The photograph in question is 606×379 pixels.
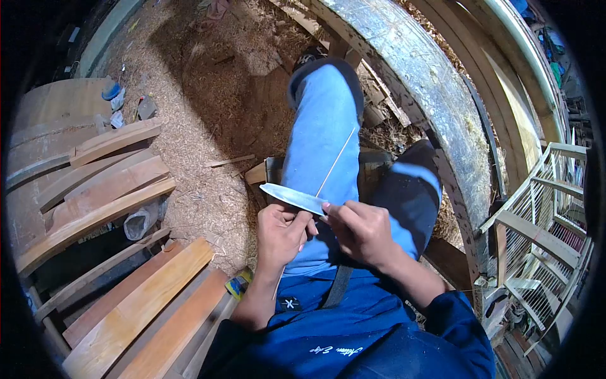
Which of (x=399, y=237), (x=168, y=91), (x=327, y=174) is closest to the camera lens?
(x=327, y=174)

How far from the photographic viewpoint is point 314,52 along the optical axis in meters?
0.630

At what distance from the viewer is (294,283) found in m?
0.329

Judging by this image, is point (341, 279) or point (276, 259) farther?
point (341, 279)

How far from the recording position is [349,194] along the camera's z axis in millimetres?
325

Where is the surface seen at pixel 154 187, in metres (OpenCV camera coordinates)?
(-0.740, -0.023, 0.751)

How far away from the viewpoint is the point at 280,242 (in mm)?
268

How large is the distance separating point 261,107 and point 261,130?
0.116 meters

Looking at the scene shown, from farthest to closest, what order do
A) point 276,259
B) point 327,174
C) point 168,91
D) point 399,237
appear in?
1. point 168,91
2. point 399,237
3. point 327,174
4. point 276,259

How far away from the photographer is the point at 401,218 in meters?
0.375

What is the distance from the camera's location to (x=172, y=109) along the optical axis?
2.696 feet

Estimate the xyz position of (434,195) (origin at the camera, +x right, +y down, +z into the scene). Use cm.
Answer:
(33.7, 0.8, 41.7)

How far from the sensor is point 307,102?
0.301 meters

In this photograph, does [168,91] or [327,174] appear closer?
[327,174]

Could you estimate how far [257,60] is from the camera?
29.89 inches

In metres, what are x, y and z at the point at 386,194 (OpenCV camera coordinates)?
(0.197, 0.005, 0.436)

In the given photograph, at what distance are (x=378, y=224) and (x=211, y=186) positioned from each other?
0.782 m

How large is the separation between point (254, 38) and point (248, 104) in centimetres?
36.9

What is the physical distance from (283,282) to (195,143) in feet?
2.620

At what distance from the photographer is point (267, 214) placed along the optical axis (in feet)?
0.919

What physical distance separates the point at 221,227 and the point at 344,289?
2.378 feet

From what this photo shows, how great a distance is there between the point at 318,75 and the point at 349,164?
0.162 meters

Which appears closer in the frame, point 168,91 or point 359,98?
point 359,98
